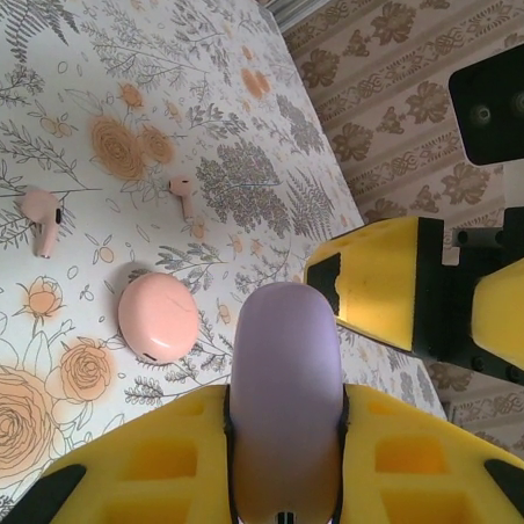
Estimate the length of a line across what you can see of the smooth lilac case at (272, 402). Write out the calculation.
Real size ~ 1.9 cm
Endpoints: (230, 402), (343, 402)
Size in the image = 343 - 230 = 113 px
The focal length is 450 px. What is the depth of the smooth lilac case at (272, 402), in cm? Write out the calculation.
Depth = focal length * real size / size in the image = 450 * 1.9 / 113 = 7.6 cm
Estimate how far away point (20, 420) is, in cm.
17.7
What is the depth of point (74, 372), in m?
0.204
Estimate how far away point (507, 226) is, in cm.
17.8
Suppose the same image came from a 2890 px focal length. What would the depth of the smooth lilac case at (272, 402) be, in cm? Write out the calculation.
Depth = focal length * real size / size in the image = 2890 * 1.9 / 113 = 48.6 cm
